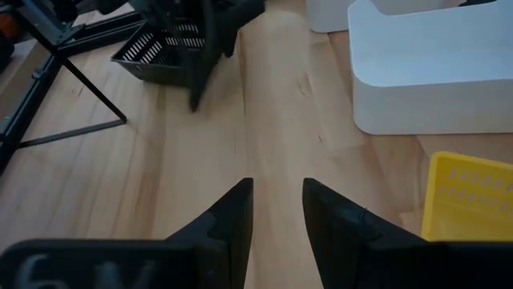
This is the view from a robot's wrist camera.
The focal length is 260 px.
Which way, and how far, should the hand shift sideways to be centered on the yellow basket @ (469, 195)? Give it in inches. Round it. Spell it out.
seven inches right
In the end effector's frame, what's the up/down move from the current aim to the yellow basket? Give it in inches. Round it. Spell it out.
two inches down
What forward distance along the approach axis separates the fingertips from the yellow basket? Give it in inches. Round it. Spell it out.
four inches
